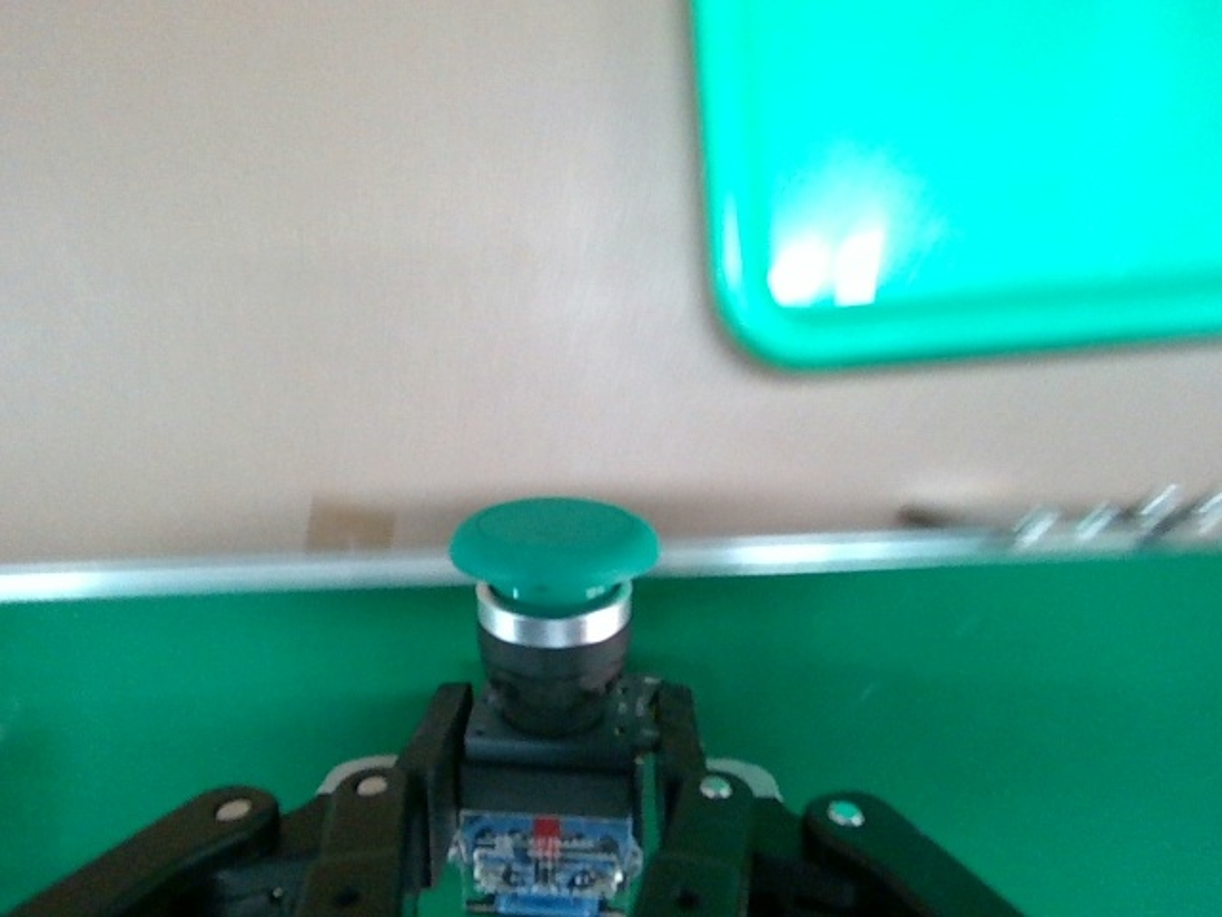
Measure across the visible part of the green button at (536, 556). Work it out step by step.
Real size ≈ 3.8 cm
Endpoints: (451, 556), (655, 556)
Size in the image = 655 - 451 = 204 px
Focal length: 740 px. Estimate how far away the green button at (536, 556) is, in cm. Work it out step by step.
Depth = focal length · real size / size in the image = 740 · 3.8 / 204 = 13.8 cm
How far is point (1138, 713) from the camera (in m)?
0.182
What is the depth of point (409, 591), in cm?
18.1
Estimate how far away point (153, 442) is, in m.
0.255
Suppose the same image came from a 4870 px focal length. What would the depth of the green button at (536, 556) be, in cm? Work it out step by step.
Depth = focal length · real size / size in the image = 4870 · 3.8 / 204 = 90.7 cm
